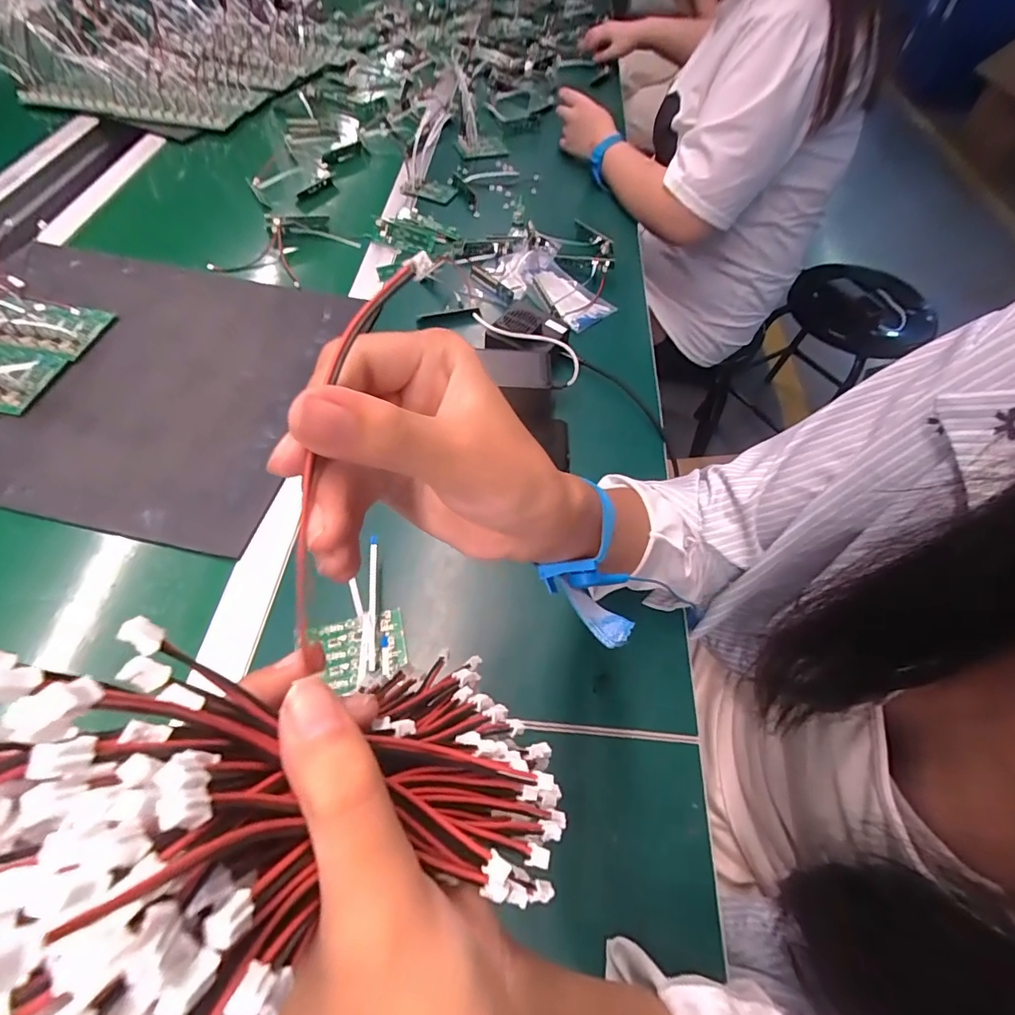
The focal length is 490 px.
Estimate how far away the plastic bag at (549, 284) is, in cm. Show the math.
Opposite edges: (510, 253), (589, 327)
Physical size ~ 14.3 cm
Size in pixels = sqrt((589 - 510)**2 + (327 - 253)**2) = 108 px
Depth = focal length * physical size / size in pixels = 490 * 14.3 / 108 = 64.9 cm
